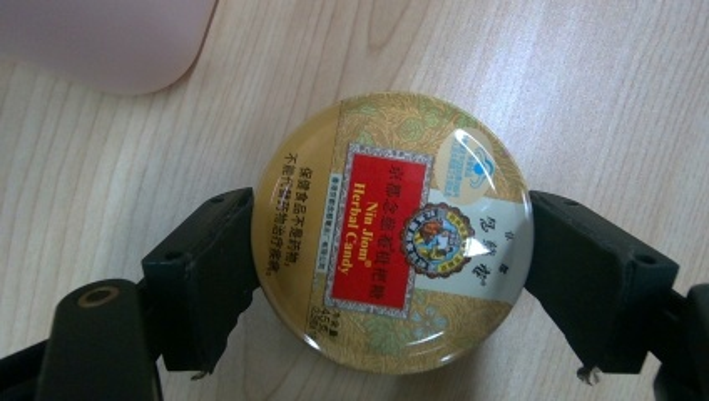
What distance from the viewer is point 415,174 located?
8.0cm

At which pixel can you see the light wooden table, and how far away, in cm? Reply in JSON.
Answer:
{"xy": [586, 101], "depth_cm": 11.0}

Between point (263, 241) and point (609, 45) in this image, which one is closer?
point (263, 241)

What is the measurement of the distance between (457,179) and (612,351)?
0.043 metres

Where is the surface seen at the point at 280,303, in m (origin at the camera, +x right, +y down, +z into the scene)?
(-0.017, 0.024, 0.084)

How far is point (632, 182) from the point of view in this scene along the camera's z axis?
0.361 feet

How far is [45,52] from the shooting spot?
3.22 inches

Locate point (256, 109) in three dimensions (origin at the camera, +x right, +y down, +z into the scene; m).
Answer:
(-0.031, -0.029, 0.114)

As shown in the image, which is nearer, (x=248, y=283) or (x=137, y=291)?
(x=137, y=291)

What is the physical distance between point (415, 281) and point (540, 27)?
0.292 feet

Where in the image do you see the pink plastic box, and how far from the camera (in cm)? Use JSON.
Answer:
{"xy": [101, 42], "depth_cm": 8.3}

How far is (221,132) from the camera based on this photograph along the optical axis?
0.114 m

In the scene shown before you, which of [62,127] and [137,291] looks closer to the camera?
[137,291]

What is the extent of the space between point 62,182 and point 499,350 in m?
0.147

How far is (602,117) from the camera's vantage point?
0.110 m

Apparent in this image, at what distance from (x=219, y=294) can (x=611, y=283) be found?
0.245ft

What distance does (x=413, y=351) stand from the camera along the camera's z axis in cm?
8.2

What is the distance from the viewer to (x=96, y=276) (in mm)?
115

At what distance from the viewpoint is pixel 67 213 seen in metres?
0.115
